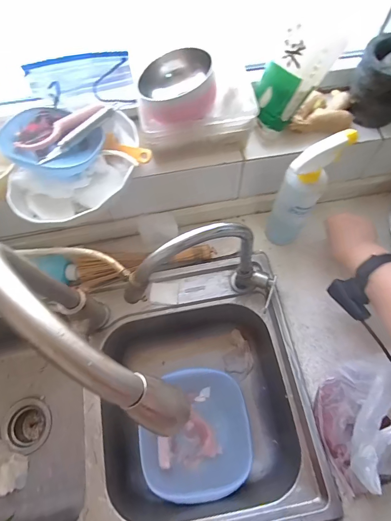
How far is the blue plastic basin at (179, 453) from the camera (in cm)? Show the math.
Endpoints: (195, 368), (195, 504)
Physical size ≈ 26.1 cm
Size in the image = 504 − 368 = 136 px
Focal length ≈ 330 px
Depth = focal length × physical size ÷ size in the image = 330 × 26.1 ÷ 136 = 63.3 cm
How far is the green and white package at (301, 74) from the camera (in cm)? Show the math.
Endpoints: (342, 22), (264, 131)
Physical size ≈ 20.7 cm
Size in the image = √((342 − 264)² + (131 − 22)²) = 134 px
Depth = focal length × physical size ÷ size in the image = 330 × 20.7 ÷ 134 = 51.0 cm
